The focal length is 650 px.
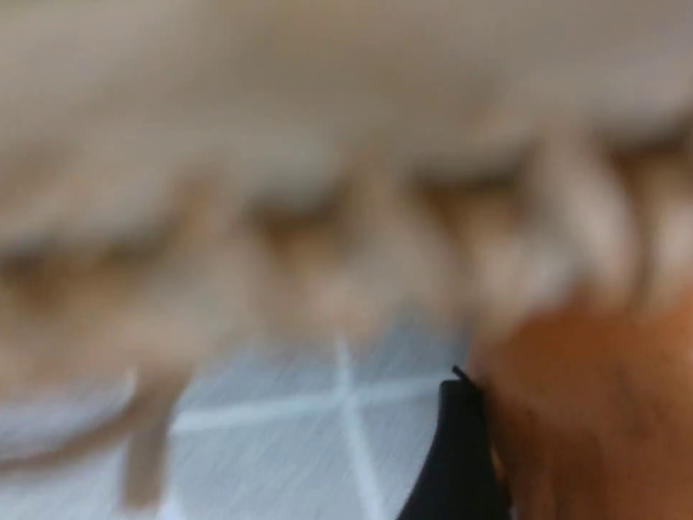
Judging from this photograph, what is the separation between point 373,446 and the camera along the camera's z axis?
0.530 feet

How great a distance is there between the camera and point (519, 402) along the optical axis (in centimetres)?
10.0

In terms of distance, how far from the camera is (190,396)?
0.524 feet

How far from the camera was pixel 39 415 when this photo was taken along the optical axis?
0.162m

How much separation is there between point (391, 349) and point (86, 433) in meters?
0.077

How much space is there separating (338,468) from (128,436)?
5.1 cm

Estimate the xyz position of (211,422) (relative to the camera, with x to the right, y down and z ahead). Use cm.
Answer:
(-3.3, 3.9, 16.1)

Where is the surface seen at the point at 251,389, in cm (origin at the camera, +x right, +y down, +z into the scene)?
(-2.3, 3.1, 15.9)

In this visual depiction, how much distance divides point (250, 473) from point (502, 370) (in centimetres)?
8.5

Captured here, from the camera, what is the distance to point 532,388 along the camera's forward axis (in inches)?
3.90

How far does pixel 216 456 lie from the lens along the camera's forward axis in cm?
16.3

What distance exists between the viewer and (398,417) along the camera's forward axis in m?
0.159

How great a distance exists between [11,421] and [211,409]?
0.048 metres

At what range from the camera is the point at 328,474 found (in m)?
0.164

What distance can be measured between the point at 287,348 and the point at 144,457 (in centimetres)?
4.6

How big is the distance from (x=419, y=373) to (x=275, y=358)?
0.035 meters

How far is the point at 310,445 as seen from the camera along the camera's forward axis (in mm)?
162

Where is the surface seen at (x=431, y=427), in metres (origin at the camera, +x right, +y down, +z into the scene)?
(0.021, 0.041, 0.160)
